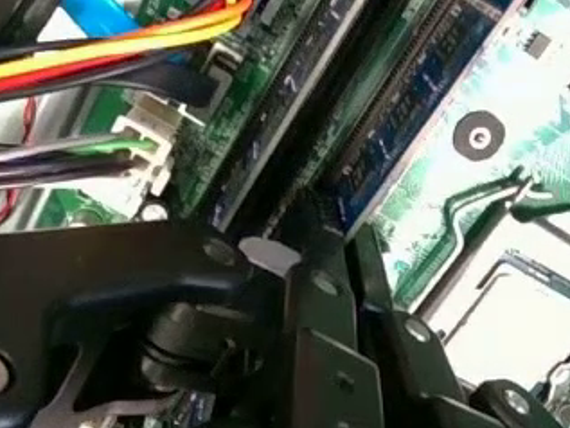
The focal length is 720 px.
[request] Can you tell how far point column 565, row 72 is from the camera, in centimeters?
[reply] 16
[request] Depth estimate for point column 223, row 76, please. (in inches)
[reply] 6
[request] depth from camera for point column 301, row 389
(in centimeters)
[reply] 9
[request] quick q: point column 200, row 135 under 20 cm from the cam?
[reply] Yep.
